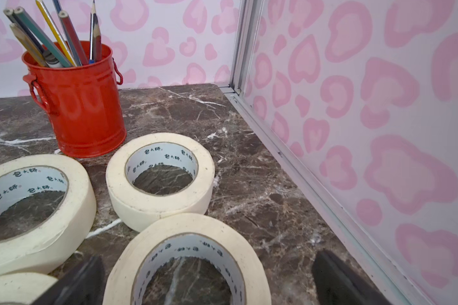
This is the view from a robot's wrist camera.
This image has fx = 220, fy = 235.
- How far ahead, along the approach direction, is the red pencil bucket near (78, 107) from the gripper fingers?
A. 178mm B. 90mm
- A
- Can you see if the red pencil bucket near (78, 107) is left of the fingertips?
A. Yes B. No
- A
